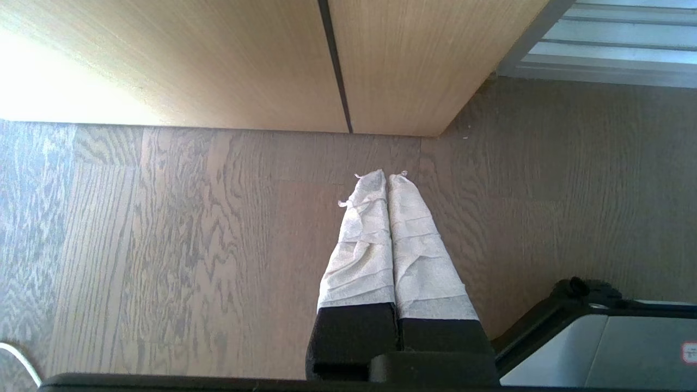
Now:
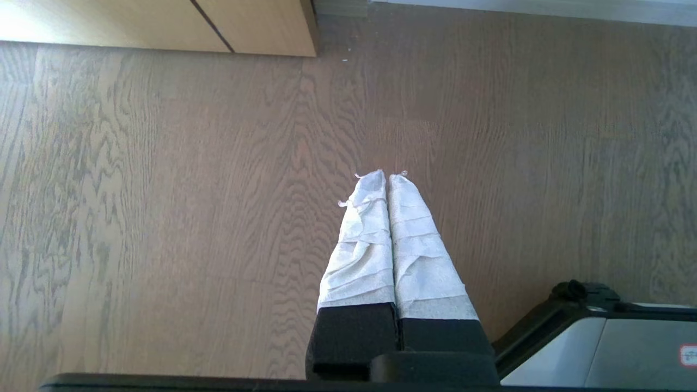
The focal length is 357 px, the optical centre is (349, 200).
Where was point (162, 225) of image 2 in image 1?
[282, 313]
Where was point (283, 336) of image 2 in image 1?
out of view
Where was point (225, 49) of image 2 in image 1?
[345, 129]
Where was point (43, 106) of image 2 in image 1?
[152, 190]
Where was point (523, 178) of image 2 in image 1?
[656, 259]
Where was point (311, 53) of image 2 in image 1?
[438, 132]
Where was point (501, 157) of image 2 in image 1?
[631, 237]
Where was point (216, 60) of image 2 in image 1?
[330, 140]
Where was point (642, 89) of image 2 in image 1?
out of view
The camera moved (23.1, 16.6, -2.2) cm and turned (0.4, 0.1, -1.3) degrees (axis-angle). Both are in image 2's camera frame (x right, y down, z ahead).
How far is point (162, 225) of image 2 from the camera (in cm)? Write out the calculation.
In image 1: (282, 313)
Lens distortion: small
With the camera's turn undone = (282, 313) rotated by (-0.4, -0.1, 1.3) degrees = (279, 314)
Parallax in x = 279 - 162 = 117 px
Pixels from centre = 279 - 349 = -70 px
Depth = (focal length * move right - pixels from centre * move ahead) / parallax = (357 * 23.1 - (-70) * (-2.2)) / 117 = (8246.7 - 154) / 117 = 8092.7 / 117 = 69.2 cm
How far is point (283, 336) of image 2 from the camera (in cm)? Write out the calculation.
In image 1: out of view, so can't triangulate
Depth by eye ≈ 66.4 cm
